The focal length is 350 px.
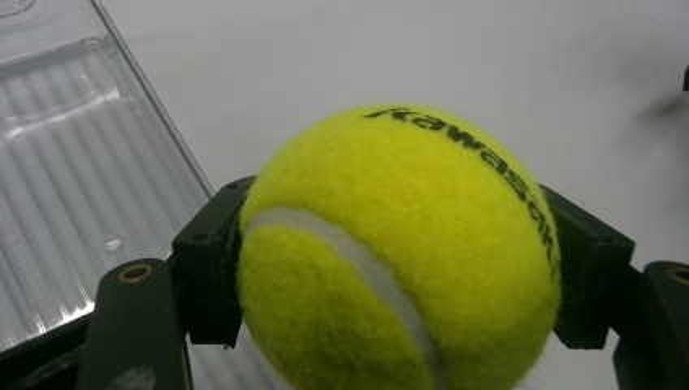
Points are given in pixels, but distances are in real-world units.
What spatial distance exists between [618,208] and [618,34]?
186mm

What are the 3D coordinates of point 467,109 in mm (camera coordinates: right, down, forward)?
(92, -64, 265)

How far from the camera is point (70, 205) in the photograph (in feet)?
0.601

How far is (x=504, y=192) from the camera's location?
0.047m

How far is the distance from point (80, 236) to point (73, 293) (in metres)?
0.028

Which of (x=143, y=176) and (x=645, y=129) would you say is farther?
(x=645, y=129)

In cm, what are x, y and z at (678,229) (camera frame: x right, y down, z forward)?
(25.8, 2.7, 27.1)

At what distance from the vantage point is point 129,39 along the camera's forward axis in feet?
0.731

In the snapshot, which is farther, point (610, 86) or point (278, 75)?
point (610, 86)

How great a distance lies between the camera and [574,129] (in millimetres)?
283

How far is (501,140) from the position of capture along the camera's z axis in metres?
0.262

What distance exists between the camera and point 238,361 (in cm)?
17.6

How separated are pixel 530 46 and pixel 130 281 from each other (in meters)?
0.344

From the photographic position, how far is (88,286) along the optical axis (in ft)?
0.565

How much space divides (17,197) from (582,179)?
0.360 metres

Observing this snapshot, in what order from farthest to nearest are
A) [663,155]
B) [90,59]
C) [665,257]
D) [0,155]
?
[663,155] → [665,257] → [90,59] → [0,155]

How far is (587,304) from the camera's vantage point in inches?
2.87

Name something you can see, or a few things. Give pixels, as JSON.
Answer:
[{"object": "ball", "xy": [398, 251]}]
